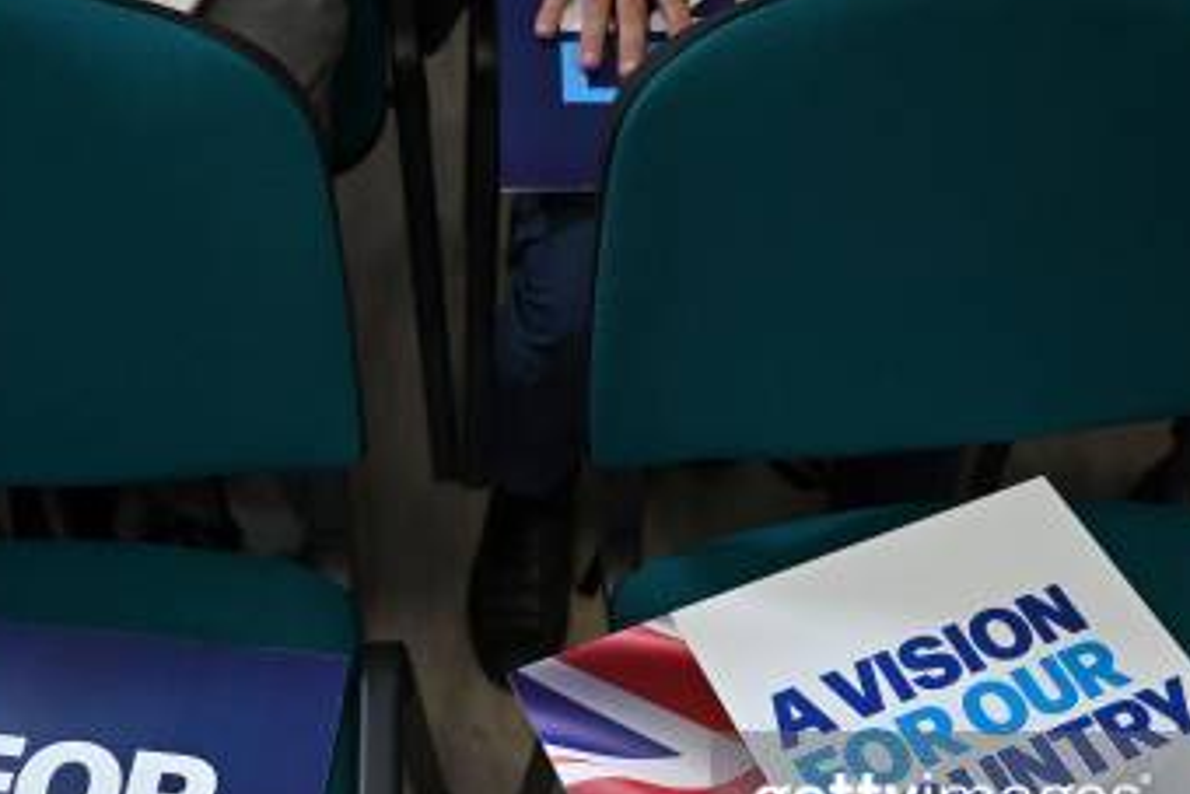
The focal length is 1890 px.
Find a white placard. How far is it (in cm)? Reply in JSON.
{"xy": [862, 669], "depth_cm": 106.0}
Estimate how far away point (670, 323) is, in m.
1.058
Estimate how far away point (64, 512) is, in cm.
151.9
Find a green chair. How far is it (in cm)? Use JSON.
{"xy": [988, 320], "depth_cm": 109.6}
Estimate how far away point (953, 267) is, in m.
1.066
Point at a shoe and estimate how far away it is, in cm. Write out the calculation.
Location: (523, 582)
Endpoints: (502, 680), (537, 501)
Apparent size = sqrt((537 - 502)^2 + (680 - 501)^2) = 182 px
Physical size ≈ 15.0 cm
Depth = focal length * physical size / apparent size = 1890 * 15.0 / 182 = 155.8 cm
